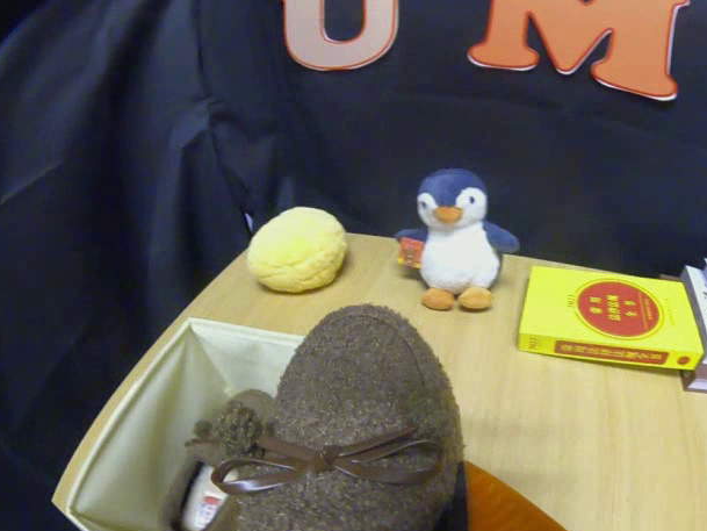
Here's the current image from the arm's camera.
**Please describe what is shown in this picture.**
A brown fuzzy object with a ribbon bow is in the foreground beside an open cream-coloured box, while a toy penguin, a round yellow plush object and a thick book rest on a table before a dark cloth bearing large orange letters.

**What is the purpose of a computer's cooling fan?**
It moves air through the computer to carry heat away from its components.

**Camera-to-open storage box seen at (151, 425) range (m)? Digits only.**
0.307

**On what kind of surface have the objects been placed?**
A pale wooden tabletop.

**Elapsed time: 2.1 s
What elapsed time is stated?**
2.1 s

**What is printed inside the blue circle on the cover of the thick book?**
The circle is red, with yellow characters.

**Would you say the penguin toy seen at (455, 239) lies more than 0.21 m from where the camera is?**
Yes.

